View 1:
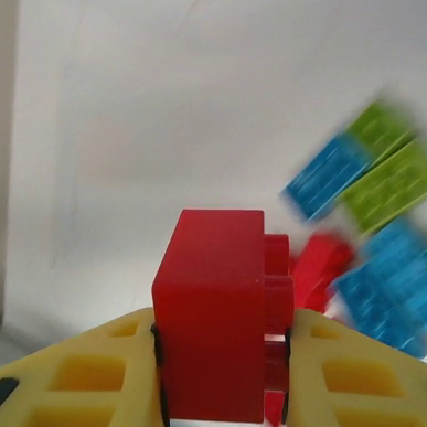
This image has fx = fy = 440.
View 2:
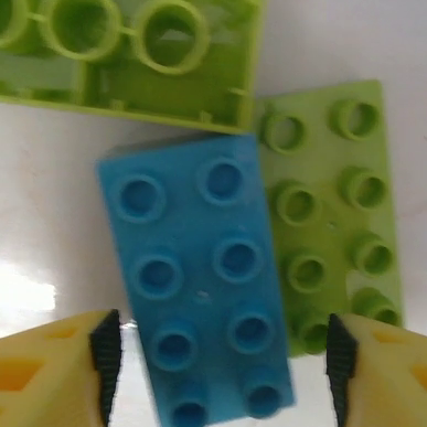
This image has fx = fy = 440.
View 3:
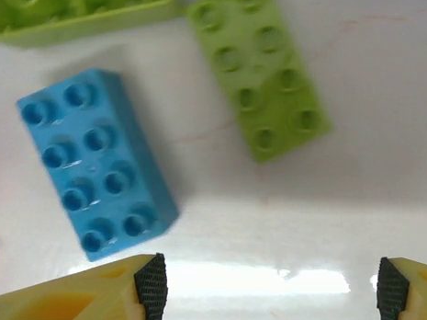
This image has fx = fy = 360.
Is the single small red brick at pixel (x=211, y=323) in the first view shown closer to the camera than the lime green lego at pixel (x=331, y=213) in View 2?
yep
